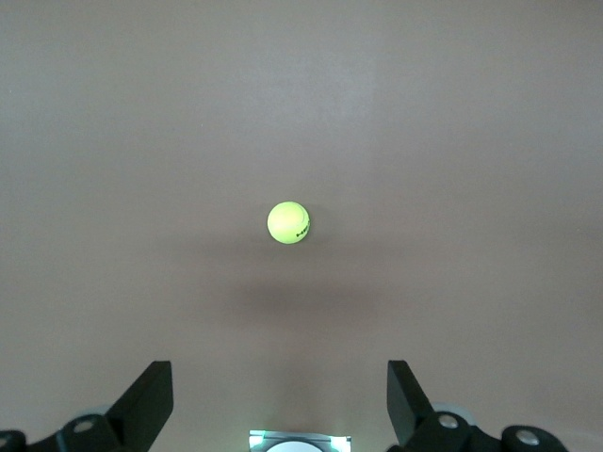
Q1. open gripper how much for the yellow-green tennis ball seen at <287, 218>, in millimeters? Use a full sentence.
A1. The breadth of the yellow-green tennis ball seen at <287, 218> is about 63 mm.

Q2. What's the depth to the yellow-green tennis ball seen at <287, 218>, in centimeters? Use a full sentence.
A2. The distance from the camera to the yellow-green tennis ball seen at <287, 218> is 55.0 cm.

